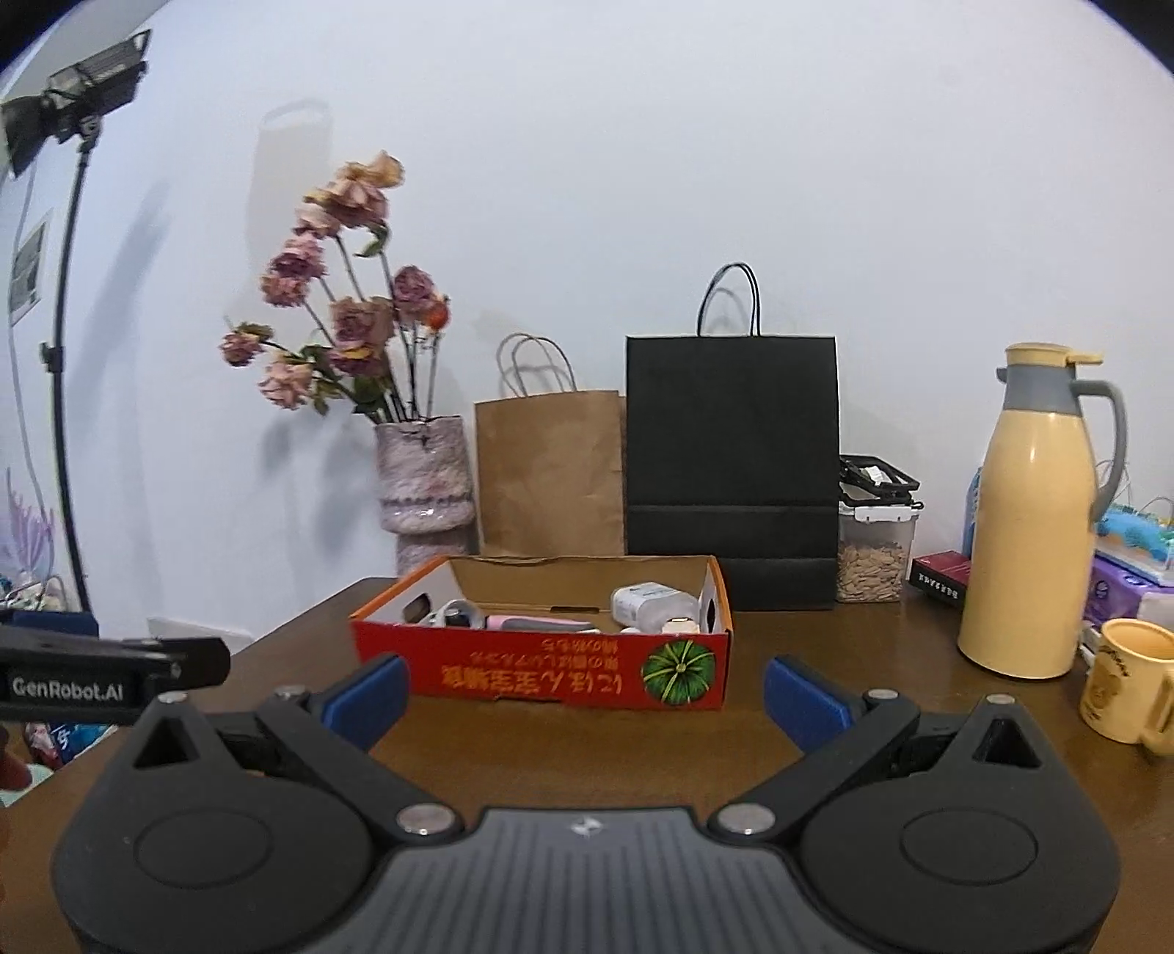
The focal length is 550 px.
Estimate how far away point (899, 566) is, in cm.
60.4
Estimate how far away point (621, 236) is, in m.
0.678
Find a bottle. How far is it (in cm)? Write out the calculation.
Location: (646, 607)
Edges: (612, 607), (698, 607)
Size in the image = 698 − 612 = 86 px
Actual size ≈ 9.4 cm
Distance from the camera = focal length × actual size ÷ size in the image = 550 × 9.4 ÷ 86 = 60.1 cm
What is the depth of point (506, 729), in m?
0.404
